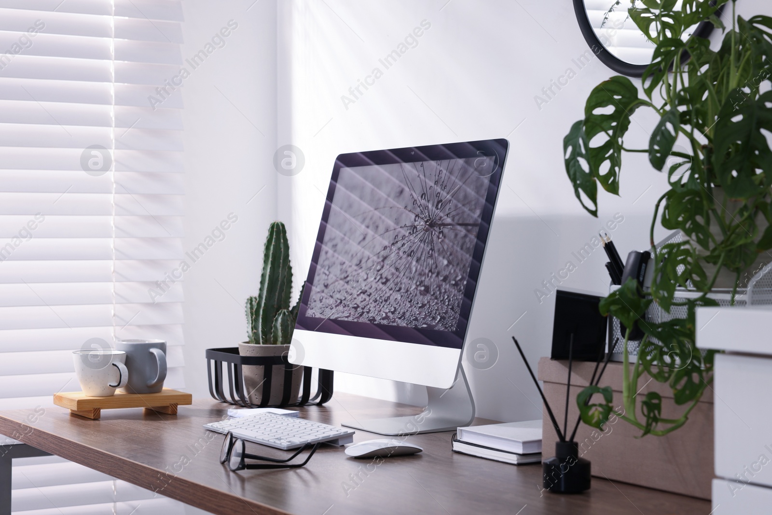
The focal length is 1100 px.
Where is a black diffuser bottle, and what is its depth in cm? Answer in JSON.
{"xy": [566, 447], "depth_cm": 161.8}
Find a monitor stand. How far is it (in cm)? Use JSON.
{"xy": [432, 416], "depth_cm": 210.3}
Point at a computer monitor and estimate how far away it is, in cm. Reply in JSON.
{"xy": [399, 262], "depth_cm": 208.5}
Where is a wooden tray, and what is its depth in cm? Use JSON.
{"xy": [121, 401], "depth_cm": 216.1}
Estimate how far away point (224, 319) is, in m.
2.897
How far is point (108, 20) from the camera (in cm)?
274.0
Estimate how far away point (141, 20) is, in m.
2.774
